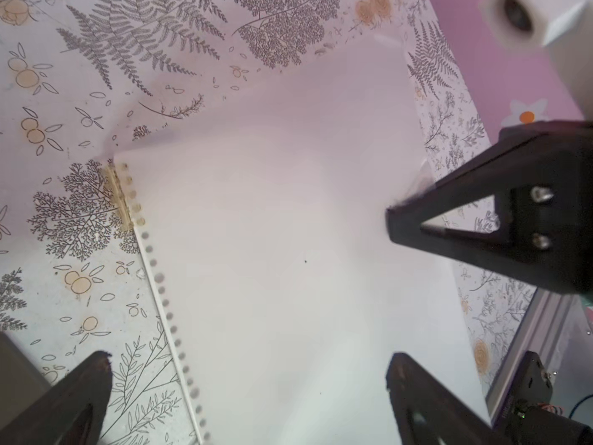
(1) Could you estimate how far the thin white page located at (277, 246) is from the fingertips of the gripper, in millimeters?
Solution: About 142 mm
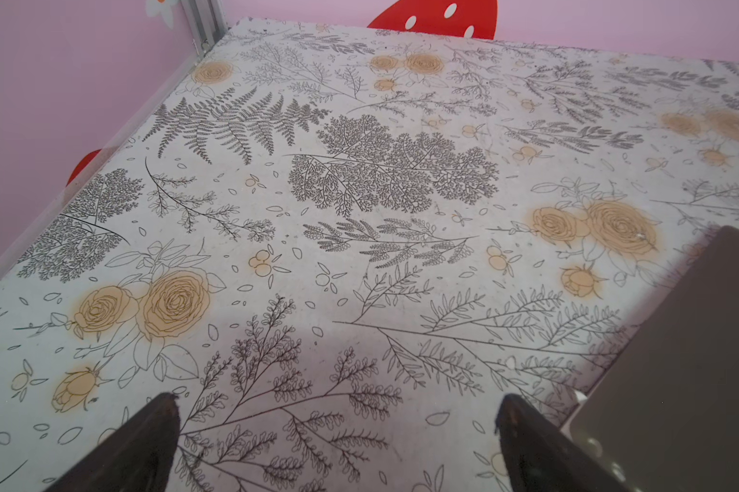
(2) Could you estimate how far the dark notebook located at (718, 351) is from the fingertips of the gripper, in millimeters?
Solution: About 182 mm
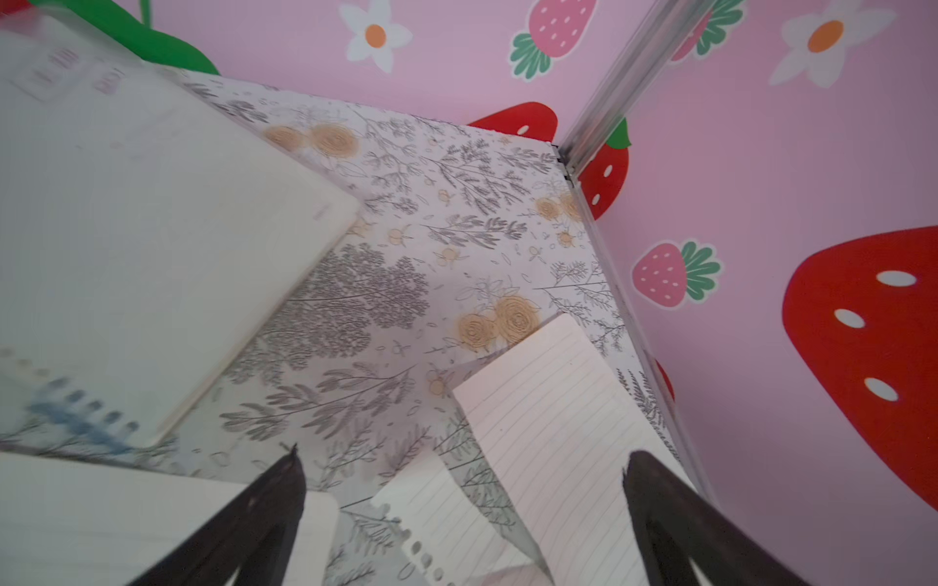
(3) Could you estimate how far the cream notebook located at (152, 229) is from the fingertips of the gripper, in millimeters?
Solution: About 232 mm
